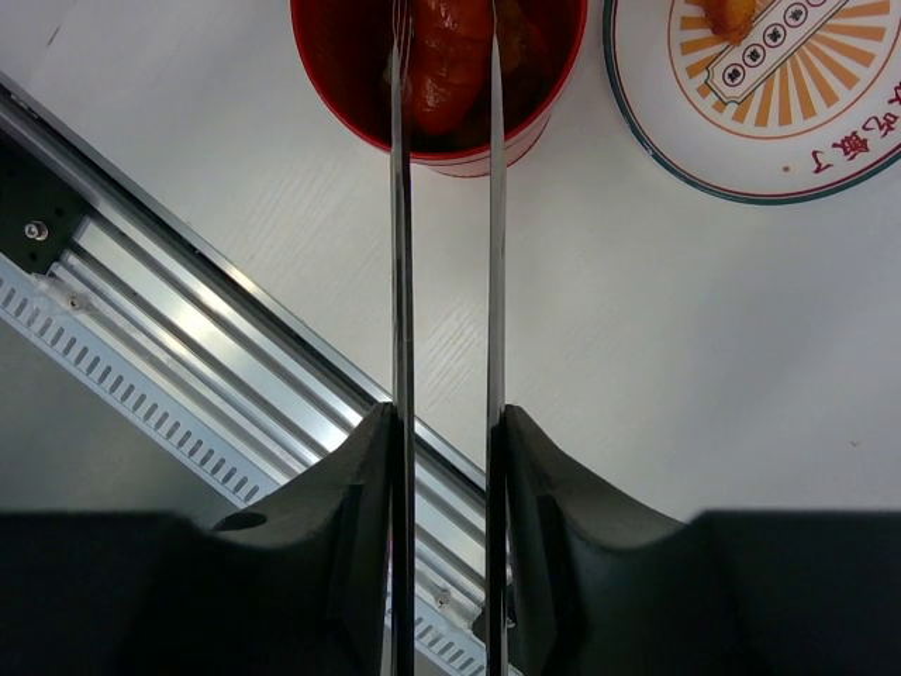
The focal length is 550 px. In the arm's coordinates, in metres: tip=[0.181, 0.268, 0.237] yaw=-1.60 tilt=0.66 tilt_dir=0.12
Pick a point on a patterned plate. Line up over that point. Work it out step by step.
Patterned plate: at (783, 116)
Going straight down, the gripper lands at: (492, 301)
Error right in the image: about 0.170 m
Error up in the image: about 0.112 m
Image right, in the arm's axes = (cos(yaw), sin(yaw)) = (cos(-1.60), sin(-1.60)) = (-0.029, -1.000)
Image up, in the arm's axes = (-sin(yaw), cos(yaw)) = (1.000, -0.029)
Move = error right * image right + error up * image up = 0.170 * (-0.029, -1.000) + 0.112 * (1.000, -0.029) = (0.107, -0.173) m
Goal = tip + move = (0.181, 0.268) + (0.107, -0.173) = (0.288, 0.095) m
Length of the move = sqrt(0.107^2 + (-0.173)^2) = 0.203 m
Lined up before the move (within 0.02 m)? 0.203 >= 0.02, so no
